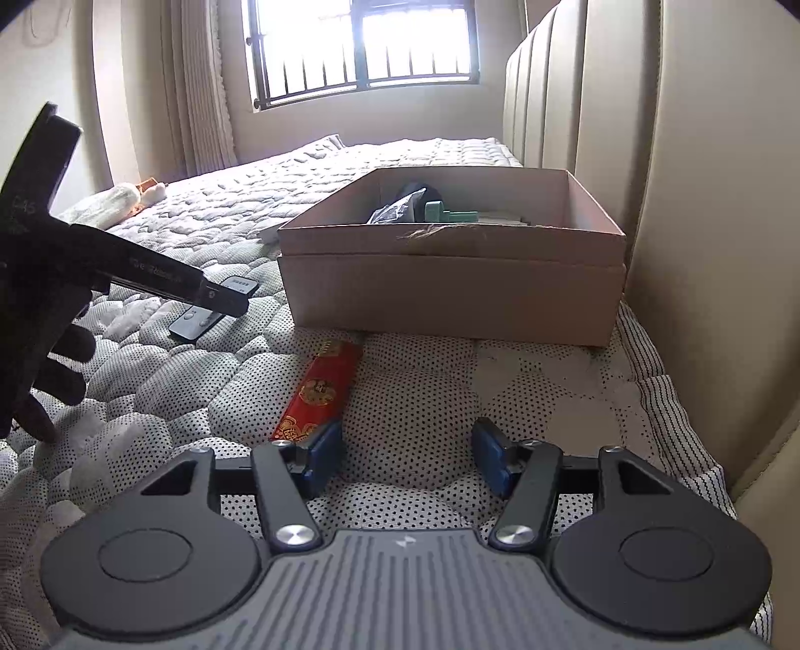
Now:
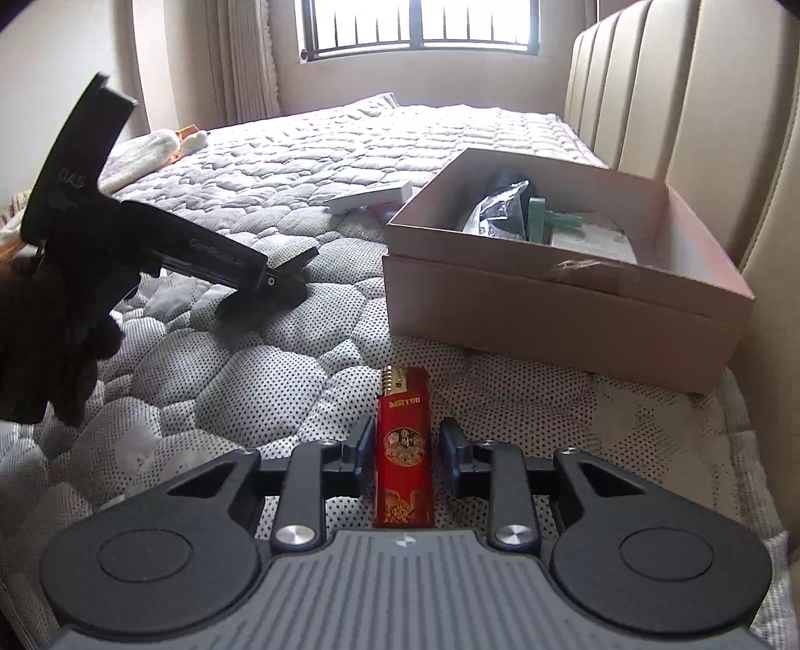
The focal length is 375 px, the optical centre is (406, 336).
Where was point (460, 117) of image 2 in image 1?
[399, 150]
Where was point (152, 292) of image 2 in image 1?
[109, 321]
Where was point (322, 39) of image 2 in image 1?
[273, 87]
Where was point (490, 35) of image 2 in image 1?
[432, 69]
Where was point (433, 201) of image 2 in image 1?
[335, 214]
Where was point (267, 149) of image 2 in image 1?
[218, 196]
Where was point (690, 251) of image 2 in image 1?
[583, 222]
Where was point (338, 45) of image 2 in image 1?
[288, 92]
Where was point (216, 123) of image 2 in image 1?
[175, 176]
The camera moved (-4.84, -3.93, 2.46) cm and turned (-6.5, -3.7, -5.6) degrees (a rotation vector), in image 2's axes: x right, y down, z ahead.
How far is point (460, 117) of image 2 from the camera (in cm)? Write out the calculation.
In image 1: (399, 150)
Lens distortion: too large to triangulate
Estimated depth ≈ 89.7 cm
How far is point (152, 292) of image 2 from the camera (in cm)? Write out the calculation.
In image 1: (109, 321)
Lens distortion: too large to triangulate
Estimated depth ≈ 29.4 cm
